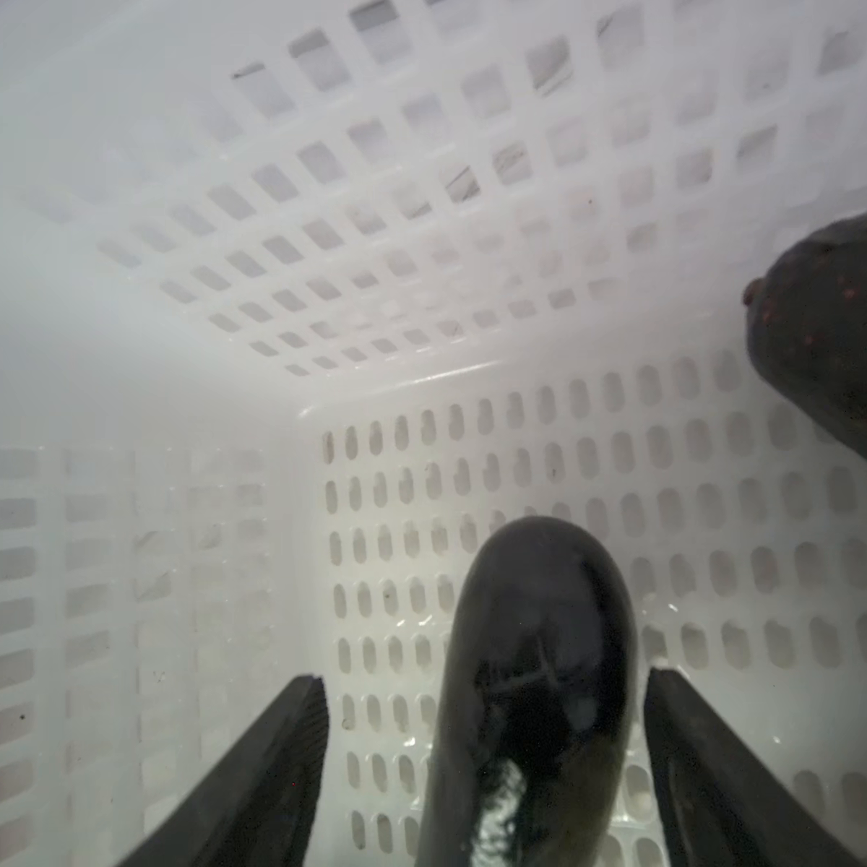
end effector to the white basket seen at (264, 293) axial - 0.061 m
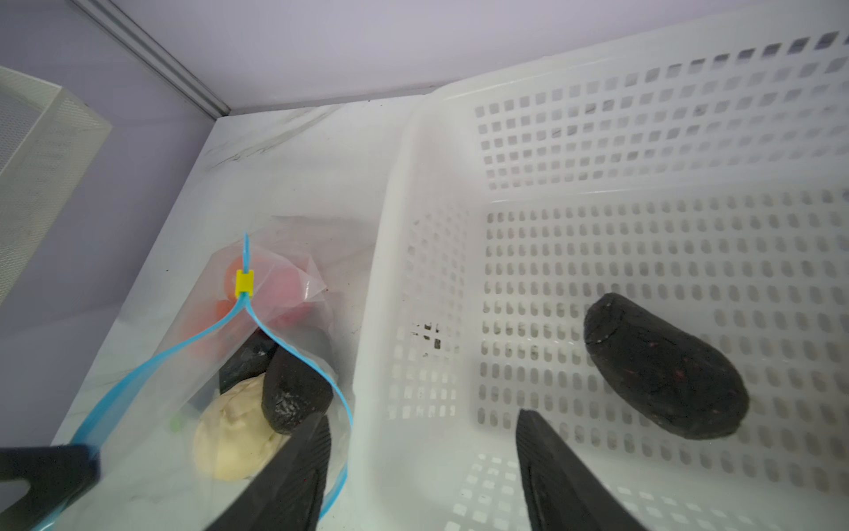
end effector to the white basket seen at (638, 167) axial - 0.172 m
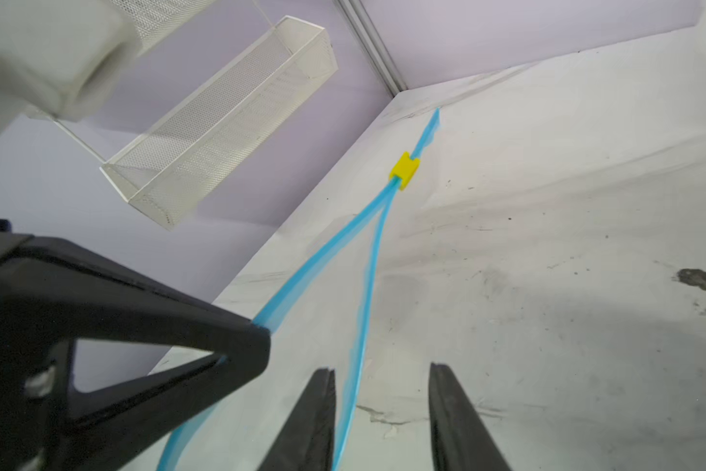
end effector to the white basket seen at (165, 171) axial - 0.283 m
